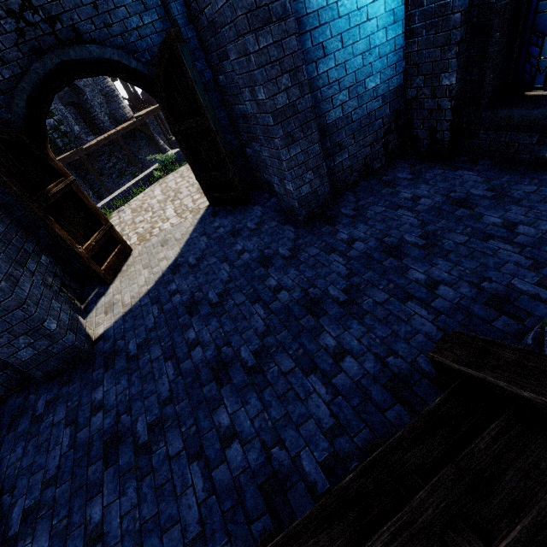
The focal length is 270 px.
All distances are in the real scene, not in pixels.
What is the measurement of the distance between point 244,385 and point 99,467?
1.86 meters

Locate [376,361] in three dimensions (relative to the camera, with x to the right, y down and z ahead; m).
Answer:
(1.12, 0.95, 2.98)

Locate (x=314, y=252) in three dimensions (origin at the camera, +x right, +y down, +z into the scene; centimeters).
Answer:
(70, -36, 471)

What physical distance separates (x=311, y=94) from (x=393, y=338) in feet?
13.6

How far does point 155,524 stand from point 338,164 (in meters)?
5.95

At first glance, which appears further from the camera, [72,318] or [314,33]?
[72,318]

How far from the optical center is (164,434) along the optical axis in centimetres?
315

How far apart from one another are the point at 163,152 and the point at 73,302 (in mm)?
27991

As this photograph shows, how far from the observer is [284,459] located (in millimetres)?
2578

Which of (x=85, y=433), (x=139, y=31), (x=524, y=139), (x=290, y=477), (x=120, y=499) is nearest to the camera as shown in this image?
(x=290, y=477)

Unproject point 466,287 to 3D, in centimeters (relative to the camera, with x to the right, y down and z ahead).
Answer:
(231, 17, 328)

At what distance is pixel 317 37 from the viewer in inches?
168

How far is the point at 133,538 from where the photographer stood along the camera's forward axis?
98.5 inches

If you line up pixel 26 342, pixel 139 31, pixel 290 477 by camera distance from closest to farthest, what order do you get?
pixel 290 477 → pixel 26 342 → pixel 139 31

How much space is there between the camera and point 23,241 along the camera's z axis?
210 inches

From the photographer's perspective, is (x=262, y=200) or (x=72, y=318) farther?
(x=262, y=200)

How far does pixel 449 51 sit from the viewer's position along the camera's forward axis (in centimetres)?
438

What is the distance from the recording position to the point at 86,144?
21.9 meters

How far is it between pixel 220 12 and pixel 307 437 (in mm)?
5463

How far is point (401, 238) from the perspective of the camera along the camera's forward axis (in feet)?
14.0

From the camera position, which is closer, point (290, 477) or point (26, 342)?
point (290, 477)

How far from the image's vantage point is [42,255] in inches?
222

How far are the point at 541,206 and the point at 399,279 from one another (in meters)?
2.28
